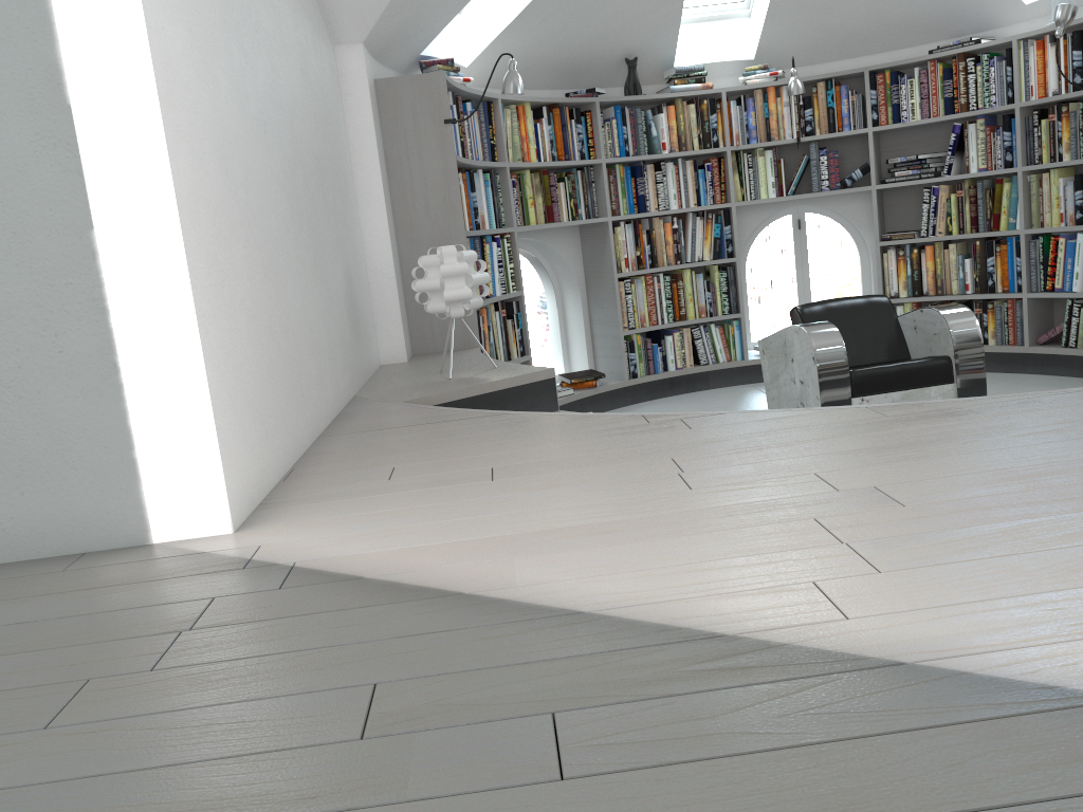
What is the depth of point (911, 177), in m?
6.284
